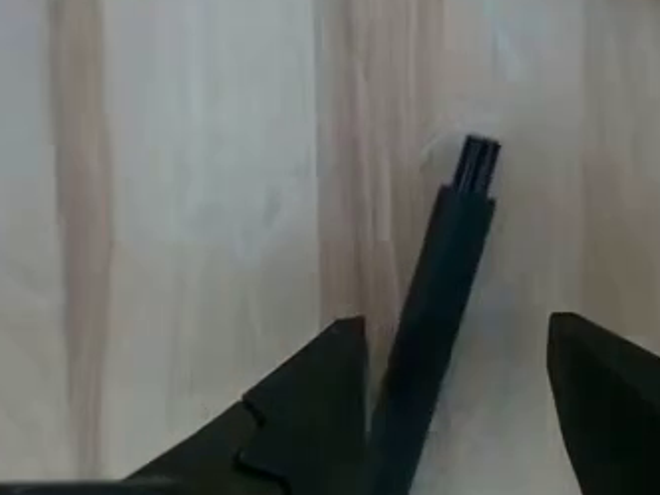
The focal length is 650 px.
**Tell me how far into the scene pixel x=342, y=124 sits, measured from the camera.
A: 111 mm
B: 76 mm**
A

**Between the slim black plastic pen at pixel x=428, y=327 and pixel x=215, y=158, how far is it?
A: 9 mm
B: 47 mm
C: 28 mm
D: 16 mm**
B

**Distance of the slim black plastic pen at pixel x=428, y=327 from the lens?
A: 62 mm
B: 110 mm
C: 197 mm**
B

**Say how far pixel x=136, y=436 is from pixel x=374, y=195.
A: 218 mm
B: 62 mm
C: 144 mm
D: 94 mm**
B

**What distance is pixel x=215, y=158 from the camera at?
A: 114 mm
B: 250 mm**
A

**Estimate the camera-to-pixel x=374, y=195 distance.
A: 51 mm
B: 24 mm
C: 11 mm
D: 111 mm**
D

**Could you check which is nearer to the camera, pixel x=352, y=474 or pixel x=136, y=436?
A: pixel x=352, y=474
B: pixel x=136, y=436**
A

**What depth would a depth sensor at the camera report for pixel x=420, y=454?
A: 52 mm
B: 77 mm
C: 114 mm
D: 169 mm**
C

